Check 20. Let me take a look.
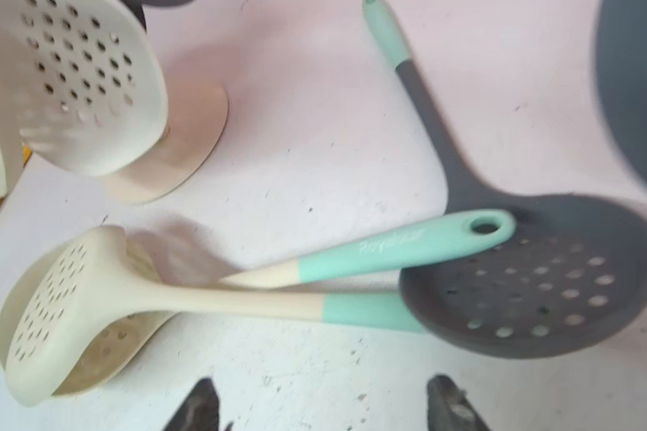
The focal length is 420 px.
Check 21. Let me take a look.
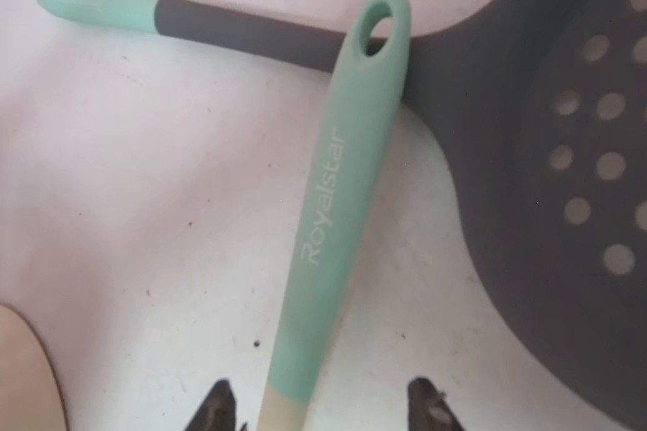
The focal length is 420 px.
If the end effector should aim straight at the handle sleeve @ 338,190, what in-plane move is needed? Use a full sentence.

Before approaching the handle sleeve @ 338,190, the arm must first move 0.4 cm to the right and 2.9 cm up.

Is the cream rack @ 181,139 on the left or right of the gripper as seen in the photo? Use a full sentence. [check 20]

Horizontally, the cream rack @ 181,139 is offset from the gripper to the left.

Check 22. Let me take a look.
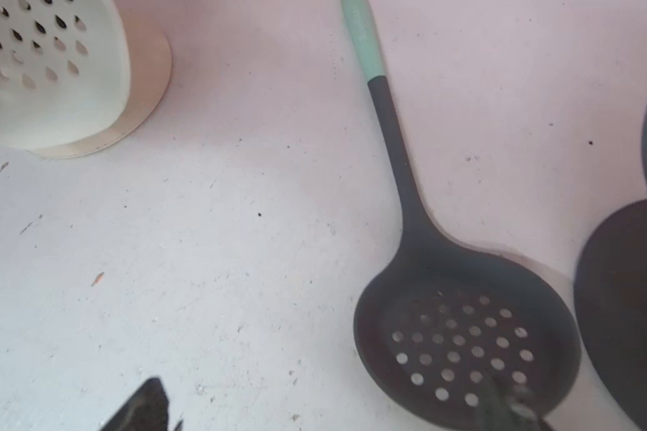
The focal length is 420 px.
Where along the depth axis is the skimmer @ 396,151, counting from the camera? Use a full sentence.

The distance from the camera to the skimmer @ 396,151 is 29.1 cm.

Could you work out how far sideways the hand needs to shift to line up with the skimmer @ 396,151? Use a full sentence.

Compared with the fingertips, the skimmer @ 396,151 sits off to the side by 5.1 cm to the right.

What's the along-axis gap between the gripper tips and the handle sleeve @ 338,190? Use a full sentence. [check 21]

Measured along the approach axis, the fingertips are short of the handle sleeve @ 338,190 by 3.8 cm.

